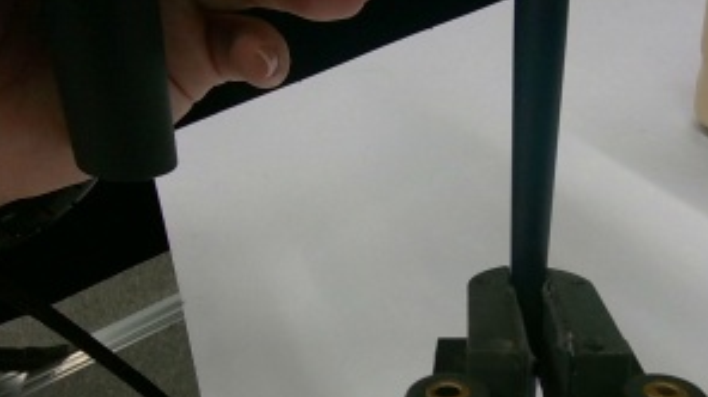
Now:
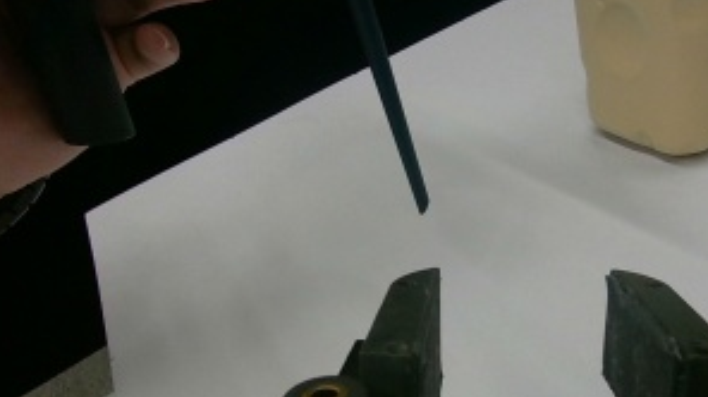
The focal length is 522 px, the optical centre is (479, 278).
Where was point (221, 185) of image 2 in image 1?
[290, 131]
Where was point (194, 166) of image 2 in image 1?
[261, 106]
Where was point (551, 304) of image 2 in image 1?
[654, 309]
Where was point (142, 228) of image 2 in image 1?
[208, 166]
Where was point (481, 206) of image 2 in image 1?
[575, 193]
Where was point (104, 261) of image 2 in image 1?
[169, 197]
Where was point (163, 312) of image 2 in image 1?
[236, 259]
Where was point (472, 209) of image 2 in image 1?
[564, 194]
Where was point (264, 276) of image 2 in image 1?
[342, 235]
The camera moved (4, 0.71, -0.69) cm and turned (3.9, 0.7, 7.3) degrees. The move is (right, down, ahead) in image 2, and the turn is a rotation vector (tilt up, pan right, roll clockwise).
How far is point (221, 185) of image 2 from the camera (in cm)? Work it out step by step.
Same point in image 1: (290, 131)
Lens distortion: small
With the camera's turn undone = (290, 131) rotated by (-3.9, -0.7, -7.3) degrees = (271, 193)
Shift in x = 271 − 221 = 50 px
Pixels from centre = 271 − 479 = -208 px
Depth = (focal length × move right − pixels from centre × move ahead) / shift = (522 × 4 − (-208) × (-0.69)) / 50 = (2088 − 143.52) / 50 = 1944.48 / 50 = 38.9 cm
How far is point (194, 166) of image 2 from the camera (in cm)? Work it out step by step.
Same point in image 1: (261, 106)
Lens distortion: small
With the camera's turn undone = (261, 106) rotated by (-3.9, -0.7, -7.3) degrees = (240, 173)
Shift in x = 240 − 194 = 46 px
Pixels from centre = 240 − 479 = -239 px
Depth = (focal length × move right − pixels from centre × move ahead) / shift = (522 × 4 − (-239) × (-0.69)) / 46 = (2088 − 164.91) / 46 = 1923.09 / 46 = 41.8 cm
